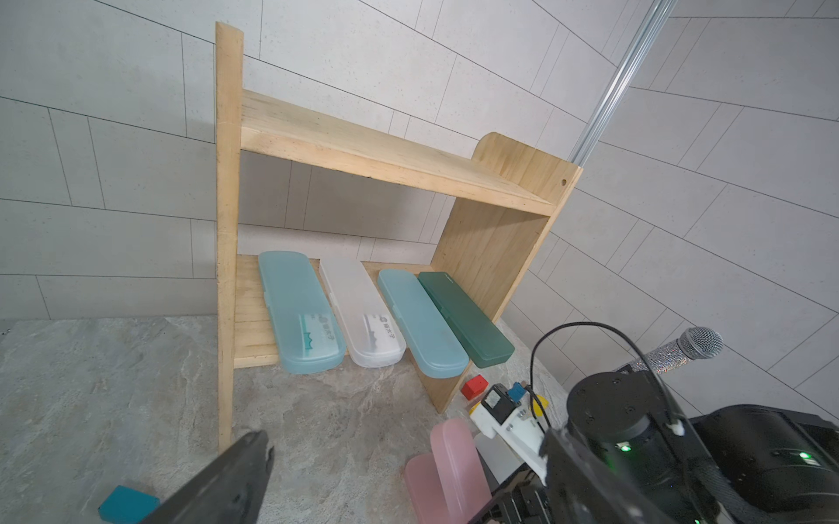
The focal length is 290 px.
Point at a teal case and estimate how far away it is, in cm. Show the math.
Location: (307, 333)
Edge pixels: (270, 317), (328, 302)
Span in the image = √((328 − 270)² + (317 − 302)²) = 60 px
Real span ≈ 7.0 cm
Distance from the camera = focal length × real span / span in the image = 290 × 7.0 / 60 = 33.8 cm
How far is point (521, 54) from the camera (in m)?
0.584
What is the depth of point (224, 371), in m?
0.308
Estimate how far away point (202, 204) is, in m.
0.506
